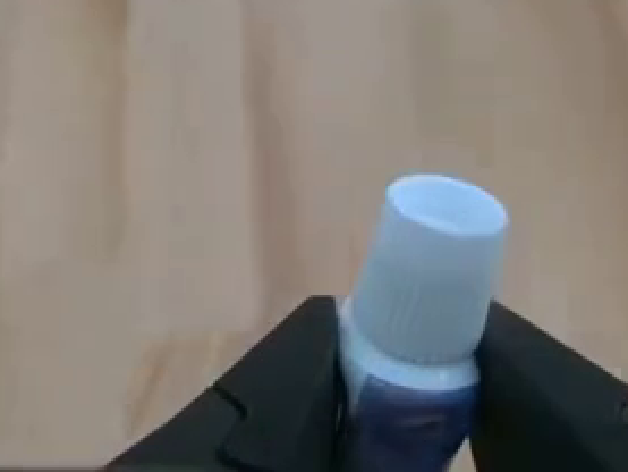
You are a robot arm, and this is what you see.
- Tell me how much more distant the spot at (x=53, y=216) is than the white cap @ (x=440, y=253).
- Around 17.8 centimetres deeper.
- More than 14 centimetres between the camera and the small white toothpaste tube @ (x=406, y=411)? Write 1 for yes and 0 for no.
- 0
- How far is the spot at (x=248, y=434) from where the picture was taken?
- Close to 6.6 centimetres.
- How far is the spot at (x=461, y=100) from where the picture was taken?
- Approximately 25.3 centimetres.
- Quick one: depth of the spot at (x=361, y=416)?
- Estimated at 8.9 centimetres.
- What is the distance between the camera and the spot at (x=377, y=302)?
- It's 8.9 centimetres away.
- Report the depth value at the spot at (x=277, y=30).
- Maybe 27.4 centimetres.
